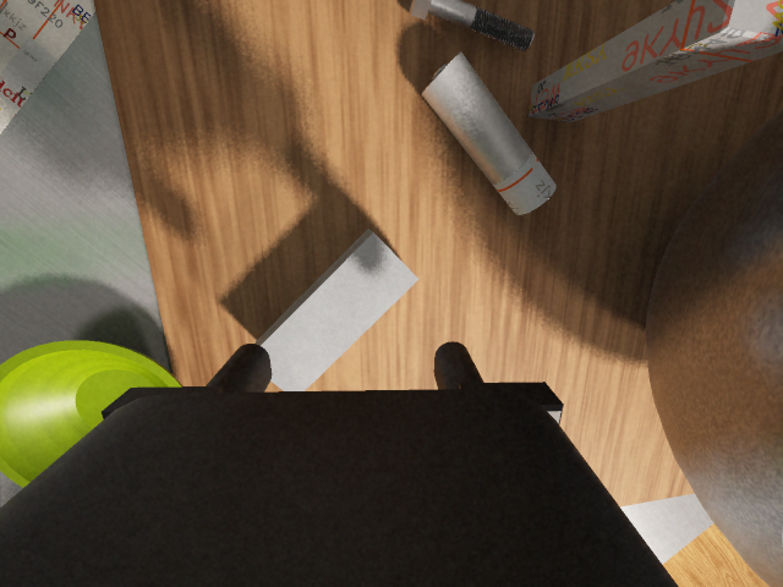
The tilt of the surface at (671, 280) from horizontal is 55°.
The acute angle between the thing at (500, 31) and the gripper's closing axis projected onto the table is 14°.
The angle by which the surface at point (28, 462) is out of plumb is 35°.
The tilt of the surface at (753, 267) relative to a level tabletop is 75°.
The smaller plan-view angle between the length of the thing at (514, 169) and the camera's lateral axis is 46°.
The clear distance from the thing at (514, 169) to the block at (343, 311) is 5.5 centimetres.
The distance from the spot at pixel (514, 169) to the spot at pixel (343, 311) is 9.5 centimetres.
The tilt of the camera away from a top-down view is 18°.
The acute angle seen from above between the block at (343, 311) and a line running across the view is 44°.
